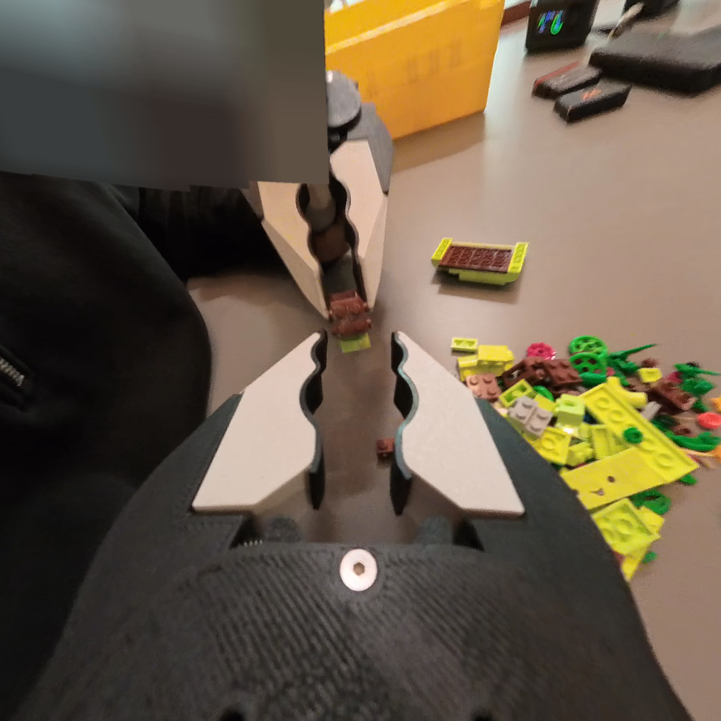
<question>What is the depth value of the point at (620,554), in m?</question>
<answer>Close to 0.121 m.</answer>
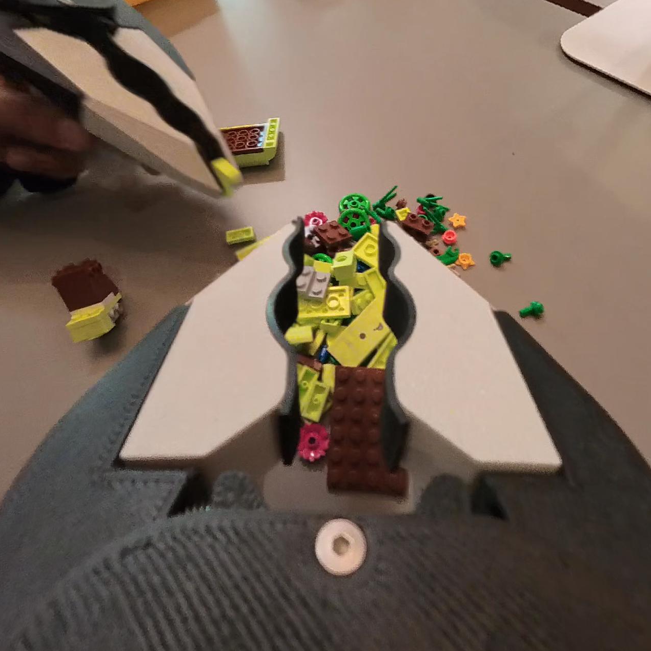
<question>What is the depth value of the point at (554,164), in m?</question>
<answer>Close to 0.237 m.</answer>
